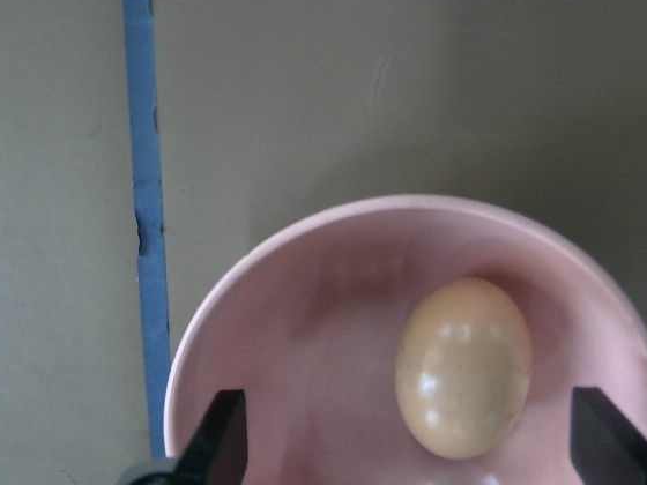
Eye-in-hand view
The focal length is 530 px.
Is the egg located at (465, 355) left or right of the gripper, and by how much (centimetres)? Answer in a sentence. The horizontal offset in the image from the tool tip to the egg located at (465, 355) is 1.8 cm right.
